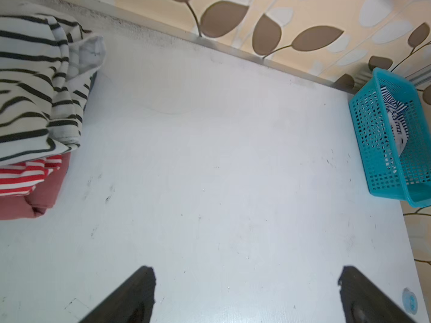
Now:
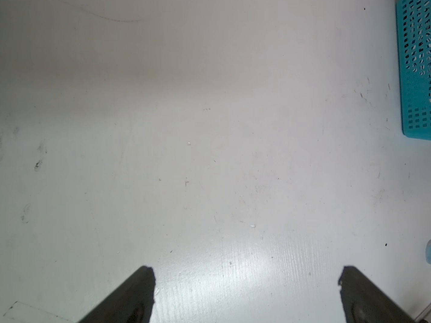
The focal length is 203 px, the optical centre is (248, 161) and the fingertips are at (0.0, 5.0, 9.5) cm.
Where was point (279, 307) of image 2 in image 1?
out of view
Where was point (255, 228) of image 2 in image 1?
[249, 259]
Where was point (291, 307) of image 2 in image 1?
out of view
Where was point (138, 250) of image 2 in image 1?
[160, 268]
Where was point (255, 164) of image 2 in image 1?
[249, 208]
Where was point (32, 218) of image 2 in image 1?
[97, 236]
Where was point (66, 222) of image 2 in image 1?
[117, 241]
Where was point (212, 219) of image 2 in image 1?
[216, 249]
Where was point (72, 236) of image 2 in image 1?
[119, 252]
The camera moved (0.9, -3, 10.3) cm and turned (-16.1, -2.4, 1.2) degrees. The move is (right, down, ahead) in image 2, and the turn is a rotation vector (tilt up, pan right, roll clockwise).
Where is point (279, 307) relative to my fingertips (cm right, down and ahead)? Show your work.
Match in image 1: out of view, so can't triangulate
Estimated depth ~ 29.3 cm
Right of the camera ~ 4.5 cm
Down from the camera ~ 19.7 cm
Offset = (right, down, depth) - fingertips = (4.5, 19.7, 29.3) - (0.0, 5.0, 9.5) = (4.5, 14.7, 19.8) cm
Would the fingertips close on that exact spot? no
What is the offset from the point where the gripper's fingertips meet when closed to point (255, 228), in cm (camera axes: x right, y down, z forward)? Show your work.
Match in image 1: (249, 259)
Lens distortion: small, but non-square pixels can throw off triangulation
Estimated depth ~ 27.7 cm
Right of the camera ~ 1.0 cm
Down from the camera ~ 8.5 cm
Offset = (right, down, depth) - fingertips = (1.0, 8.5, 27.7) - (0.0, 5.0, 9.5) = (1.0, 3.5, 18.2) cm
Would the fingertips close on that exact spot? no
